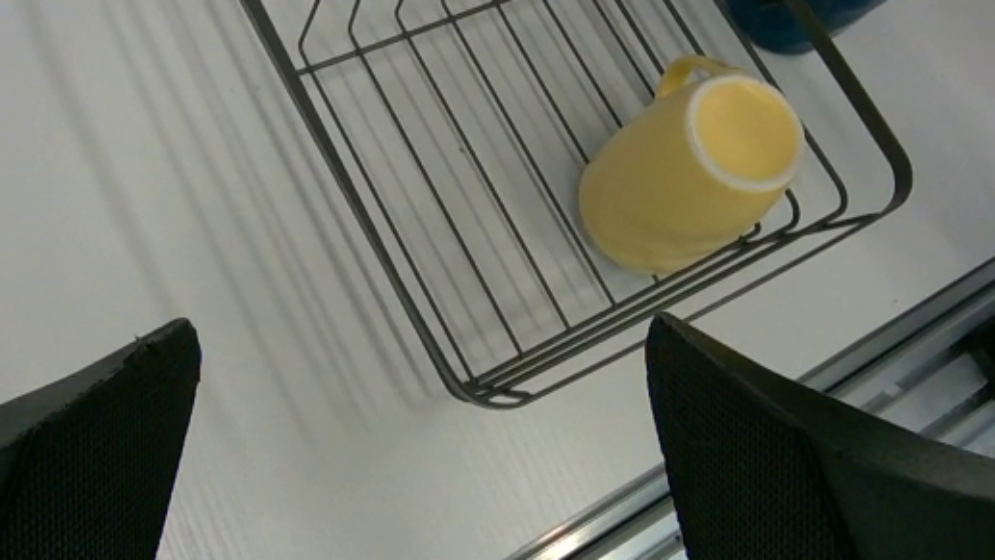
### To be placed on the rack @ (303,66), does the cream mug @ (688,168) have to go down or up in the frame? Answer in JSON.
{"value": "up"}

### Horizontal direction for moving the rack @ (303,66) to the cream mug @ (688,168)? (left/right)
Answer in JSON.
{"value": "right"}

### Are the robot's fingers to the left of the blue mug @ (845,6)? Answer in JSON.
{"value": true}

